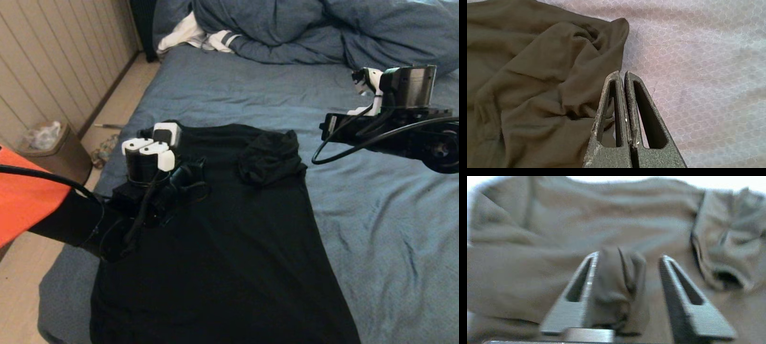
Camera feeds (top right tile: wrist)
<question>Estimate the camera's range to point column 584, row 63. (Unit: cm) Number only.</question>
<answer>22.0</answer>
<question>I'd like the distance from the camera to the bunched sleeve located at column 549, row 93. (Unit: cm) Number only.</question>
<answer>23.0</answer>
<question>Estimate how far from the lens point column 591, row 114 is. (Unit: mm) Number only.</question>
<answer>217</answer>
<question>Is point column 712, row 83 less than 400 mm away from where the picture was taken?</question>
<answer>yes</answer>
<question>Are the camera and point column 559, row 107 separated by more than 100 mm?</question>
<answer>yes</answer>
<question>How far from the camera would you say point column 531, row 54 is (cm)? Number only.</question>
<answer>23.0</answer>
